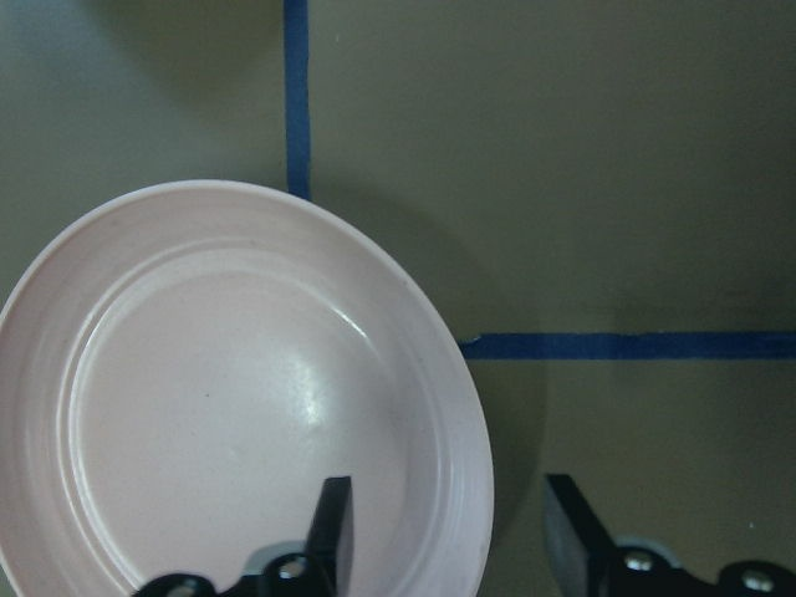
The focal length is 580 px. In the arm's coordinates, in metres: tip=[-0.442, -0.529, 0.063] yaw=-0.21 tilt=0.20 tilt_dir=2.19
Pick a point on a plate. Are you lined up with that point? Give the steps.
Plate: pixel (217, 351)
Spot straight below the gripper: (458, 457)
Gap right in the picture ≈ -0.099 m
Gap up in the picture ≈ 0.039 m
Picture right, in the arm's axes = (cos(yaw), sin(yaw)) = (cos(-0.21), sin(-0.21)) = (0.978, -0.208)
Picture up, in the arm's axes = (-sin(yaw), cos(yaw)) = (0.208, 0.978)
Move = gap right × picture right + gap up × picture up = -0.099 × (0.978, -0.208) + 0.039 × (0.208, 0.978) = (-0.089, 0.059) m
New position = tip + move = (-0.442, -0.529) + (-0.089, 0.059) = (-0.531, -0.470) m
Distance to move = √((-0.089)² + 0.059²) = 0.107 m
Lined up (within 0.02 m)? 0.107 ≥ 0.02, so no
